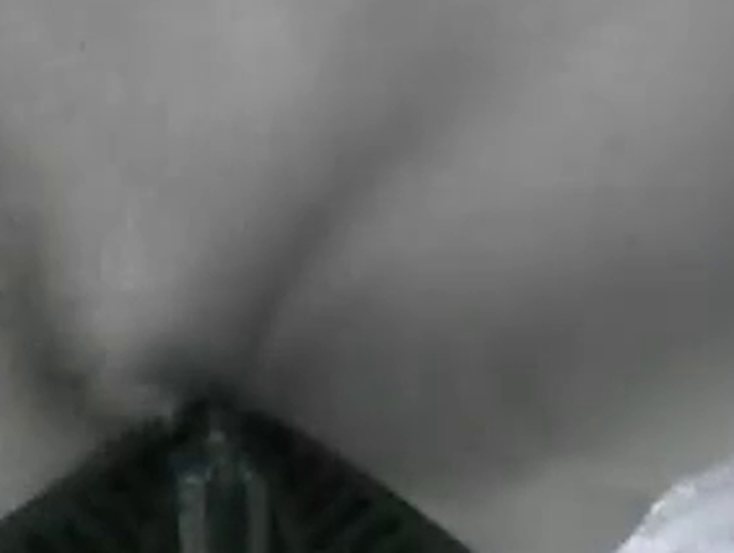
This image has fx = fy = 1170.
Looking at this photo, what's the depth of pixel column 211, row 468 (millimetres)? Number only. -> 120
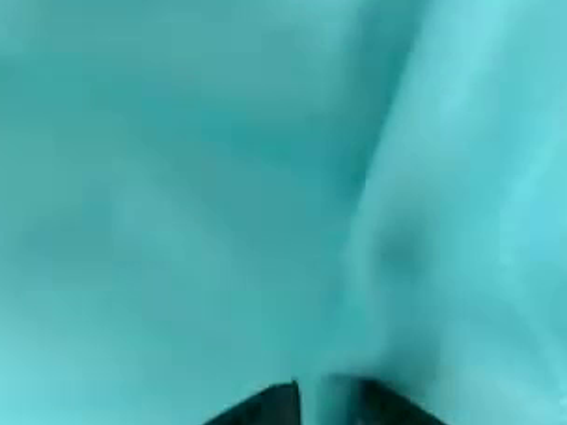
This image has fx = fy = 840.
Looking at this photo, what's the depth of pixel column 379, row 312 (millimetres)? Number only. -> 133
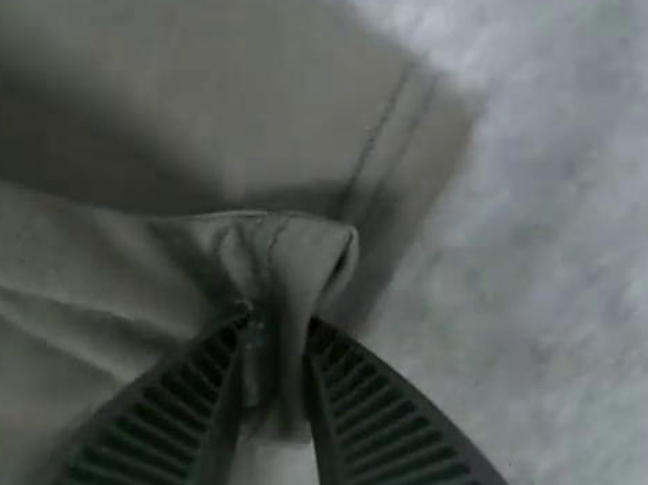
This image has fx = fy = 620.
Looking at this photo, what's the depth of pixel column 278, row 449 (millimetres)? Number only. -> 164
